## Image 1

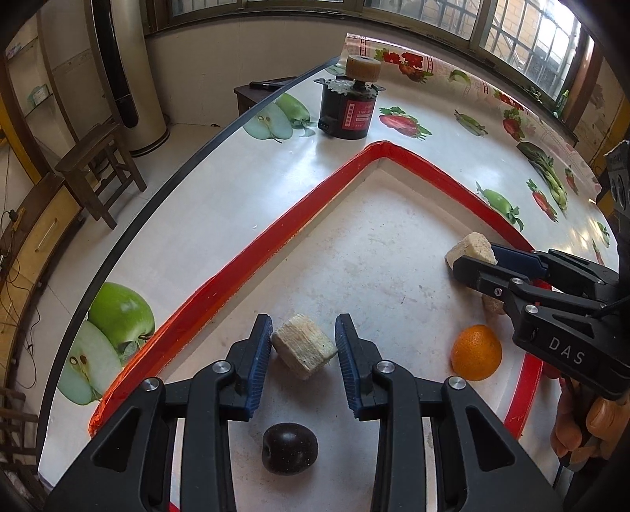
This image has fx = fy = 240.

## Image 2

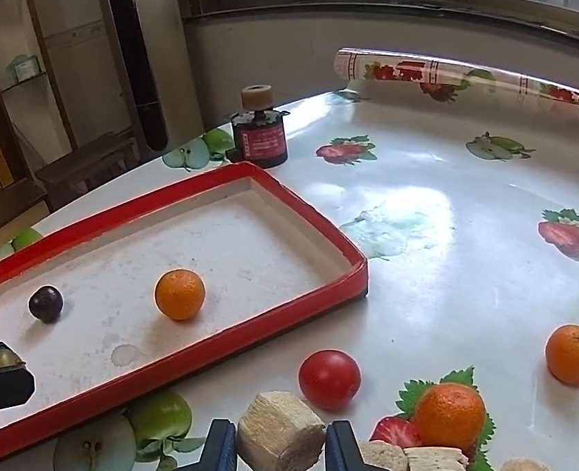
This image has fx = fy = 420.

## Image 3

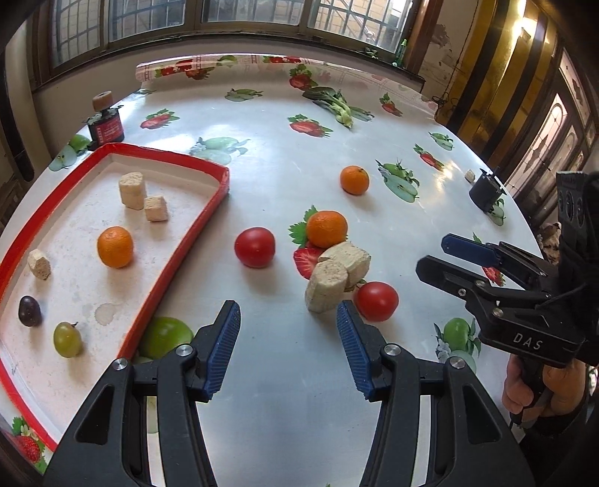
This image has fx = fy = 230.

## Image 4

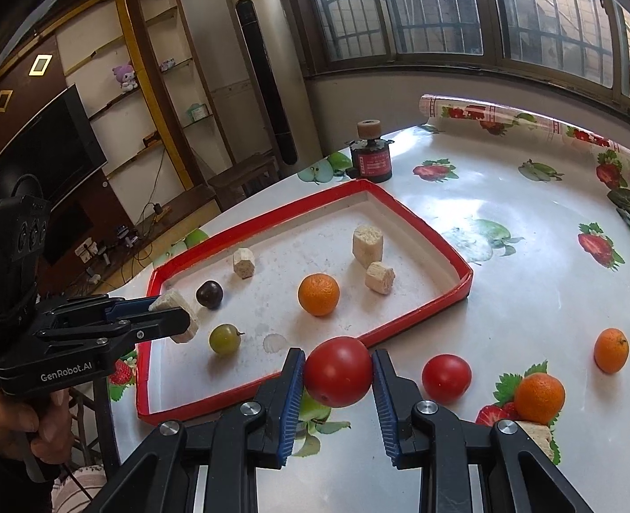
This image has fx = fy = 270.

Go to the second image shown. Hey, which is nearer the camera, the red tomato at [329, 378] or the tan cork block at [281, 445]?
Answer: The tan cork block.
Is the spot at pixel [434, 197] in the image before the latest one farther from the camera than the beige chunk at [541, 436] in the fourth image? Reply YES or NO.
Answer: YES.
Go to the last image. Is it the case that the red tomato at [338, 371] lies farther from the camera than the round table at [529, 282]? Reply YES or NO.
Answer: NO.
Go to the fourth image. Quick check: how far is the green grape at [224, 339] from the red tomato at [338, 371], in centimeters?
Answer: 14.1 cm.
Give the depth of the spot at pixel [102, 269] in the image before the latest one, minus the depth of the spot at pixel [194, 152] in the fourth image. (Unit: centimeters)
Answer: -166.8 cm.
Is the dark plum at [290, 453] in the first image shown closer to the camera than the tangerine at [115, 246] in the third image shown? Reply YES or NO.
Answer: YES.
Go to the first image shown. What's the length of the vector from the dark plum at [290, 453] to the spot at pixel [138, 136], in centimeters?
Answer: 190.8 cm.
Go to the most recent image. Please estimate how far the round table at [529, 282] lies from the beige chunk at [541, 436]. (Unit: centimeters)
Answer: 15.1 cm.
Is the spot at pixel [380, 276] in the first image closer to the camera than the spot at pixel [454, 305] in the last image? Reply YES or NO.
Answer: YES.
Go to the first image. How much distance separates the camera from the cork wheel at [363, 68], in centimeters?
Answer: 17.1 cm.
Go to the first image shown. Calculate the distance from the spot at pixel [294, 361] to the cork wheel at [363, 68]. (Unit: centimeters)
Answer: 24.3 cm.
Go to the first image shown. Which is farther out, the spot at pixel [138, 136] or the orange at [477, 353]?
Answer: The spot at pixel [138, 136].
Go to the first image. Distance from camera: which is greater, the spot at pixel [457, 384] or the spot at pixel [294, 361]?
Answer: The spot at pixel [294, 361].
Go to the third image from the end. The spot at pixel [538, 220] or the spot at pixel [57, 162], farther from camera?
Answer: The spot at pixel [57, 162].
